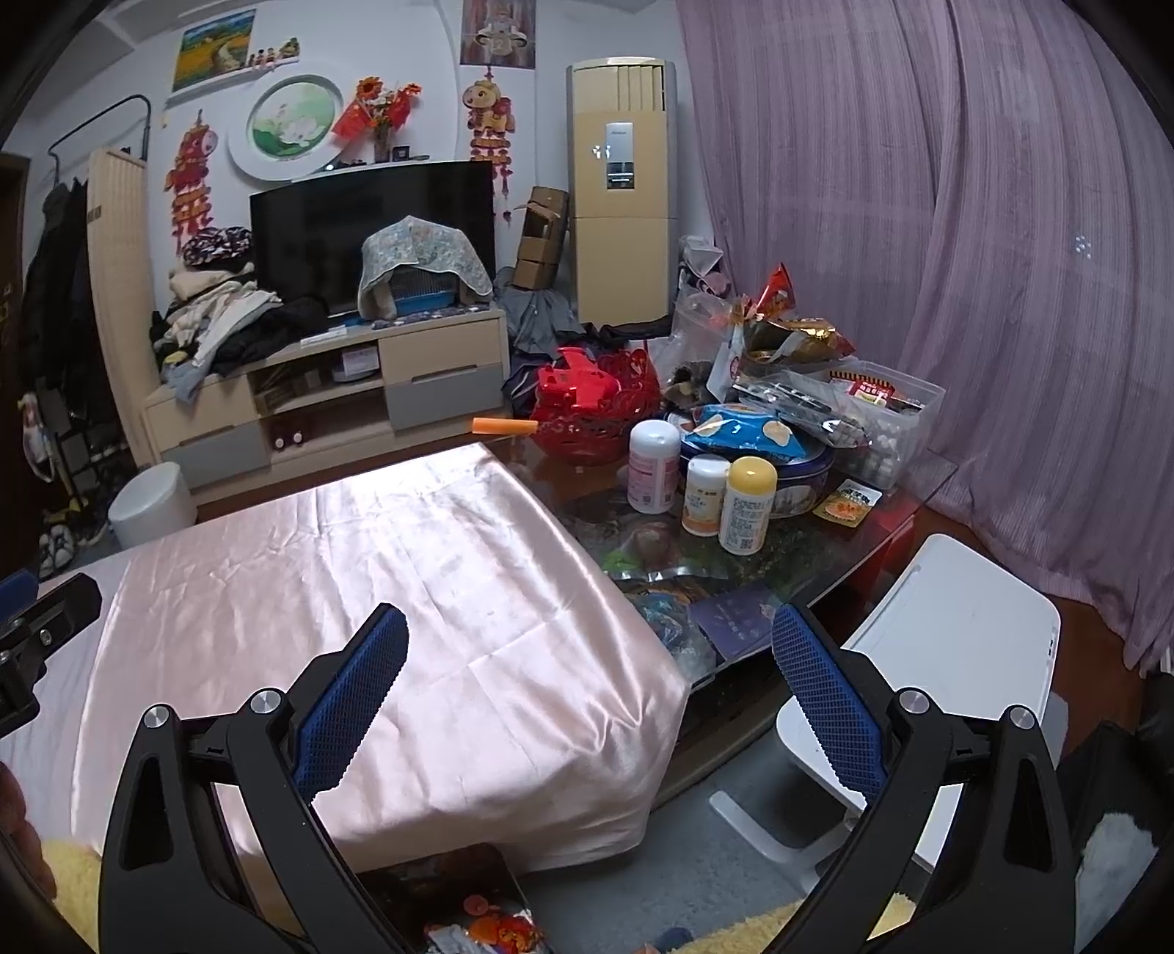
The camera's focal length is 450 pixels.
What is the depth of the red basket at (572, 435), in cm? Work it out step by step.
True size: about 18.7 cm
Edge pixels: (538, 445), (658, 383)
Size in the image = sqrt((658 - 538)^2 + (445 - 383)^2) = 135 px
Distance from the camera = focal length * true size / size in the image = 450 * 18.7 / 135 = 62.3 cm
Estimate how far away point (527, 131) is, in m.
1.723
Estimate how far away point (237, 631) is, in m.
0.348
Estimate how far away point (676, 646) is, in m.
0.378
